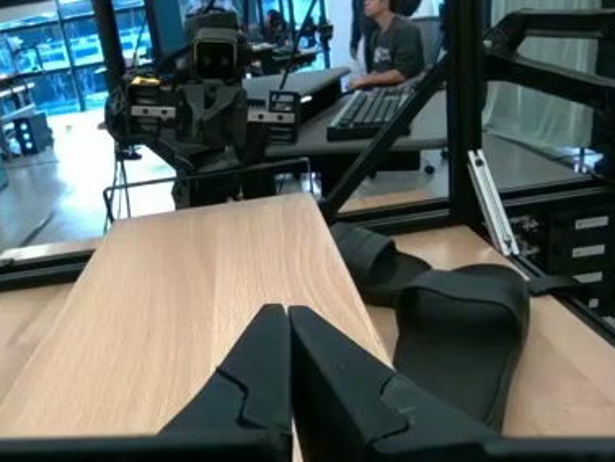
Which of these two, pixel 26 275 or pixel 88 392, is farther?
pixel 26 275

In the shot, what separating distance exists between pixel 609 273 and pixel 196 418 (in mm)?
913

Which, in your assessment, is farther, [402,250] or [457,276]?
[402,250]

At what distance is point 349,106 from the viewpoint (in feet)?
4.257

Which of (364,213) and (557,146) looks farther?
(557,146)

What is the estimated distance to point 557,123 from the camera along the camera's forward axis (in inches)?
156.08

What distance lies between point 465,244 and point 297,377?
0.693m

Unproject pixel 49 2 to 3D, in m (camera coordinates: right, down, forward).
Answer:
(-2.333, -2.076, 4.507)

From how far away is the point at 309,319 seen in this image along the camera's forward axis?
98mm

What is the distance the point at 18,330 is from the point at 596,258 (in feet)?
2.687

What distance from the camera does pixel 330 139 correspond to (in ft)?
3.540

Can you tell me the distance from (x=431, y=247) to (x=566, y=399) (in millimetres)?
317

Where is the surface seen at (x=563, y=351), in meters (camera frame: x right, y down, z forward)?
(0.228, 0.109, 0.507)

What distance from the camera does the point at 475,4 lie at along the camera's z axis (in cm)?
68.4

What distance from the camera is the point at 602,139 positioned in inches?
32.59

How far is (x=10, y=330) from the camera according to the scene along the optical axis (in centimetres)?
62.1

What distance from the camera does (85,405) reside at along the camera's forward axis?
0.264 meters

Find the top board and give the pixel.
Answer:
(199, 291)
